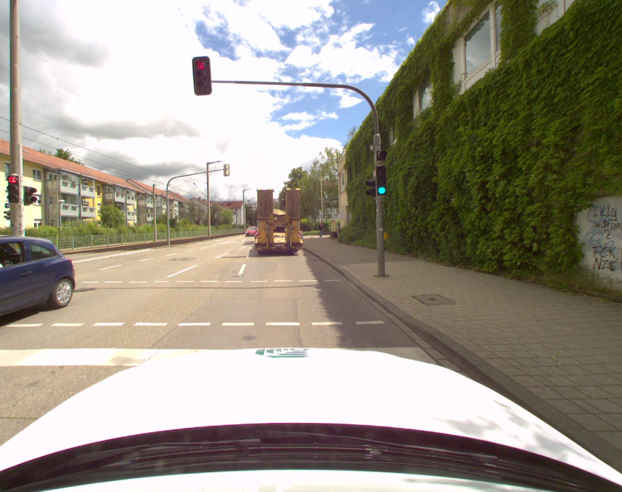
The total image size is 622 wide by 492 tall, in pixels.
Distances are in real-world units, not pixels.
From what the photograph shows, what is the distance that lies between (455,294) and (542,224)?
2803 millimetres

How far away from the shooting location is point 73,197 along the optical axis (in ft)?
120

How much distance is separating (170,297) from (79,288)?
1.90m

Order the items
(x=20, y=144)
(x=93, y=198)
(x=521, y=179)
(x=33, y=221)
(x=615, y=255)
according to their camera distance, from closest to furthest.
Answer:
(x=615, y=255) < (x=521, y=179) < (x=20, y=144) < (x=33, y=221) < (x=93, y=198)

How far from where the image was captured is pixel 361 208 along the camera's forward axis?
77.3 ft

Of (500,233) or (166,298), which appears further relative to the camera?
(500,233)

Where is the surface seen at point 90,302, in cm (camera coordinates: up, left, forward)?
(-119, 470, 662)

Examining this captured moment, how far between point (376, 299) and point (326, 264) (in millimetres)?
6598

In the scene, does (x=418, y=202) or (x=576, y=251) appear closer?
(x=576, y=251)

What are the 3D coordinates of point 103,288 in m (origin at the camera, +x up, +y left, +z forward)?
(-1.11, 5.53, 8.29)

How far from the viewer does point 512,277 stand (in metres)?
8.13

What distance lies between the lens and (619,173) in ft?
19.6

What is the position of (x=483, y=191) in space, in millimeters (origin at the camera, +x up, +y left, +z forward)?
(1423, -4443, 8983)

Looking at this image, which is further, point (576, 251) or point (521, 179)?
point (521, 179)

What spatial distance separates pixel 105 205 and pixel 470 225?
167 feet

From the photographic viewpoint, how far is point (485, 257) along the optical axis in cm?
900

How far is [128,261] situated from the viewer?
15205mm

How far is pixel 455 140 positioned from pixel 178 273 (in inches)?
399

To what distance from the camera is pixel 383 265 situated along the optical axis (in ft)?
37.9

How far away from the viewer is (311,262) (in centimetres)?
1434

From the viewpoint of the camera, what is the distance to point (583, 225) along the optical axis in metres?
6.77

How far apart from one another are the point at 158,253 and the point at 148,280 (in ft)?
37.3

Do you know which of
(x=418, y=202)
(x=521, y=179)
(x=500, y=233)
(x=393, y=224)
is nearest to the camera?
(x=521, y=179)
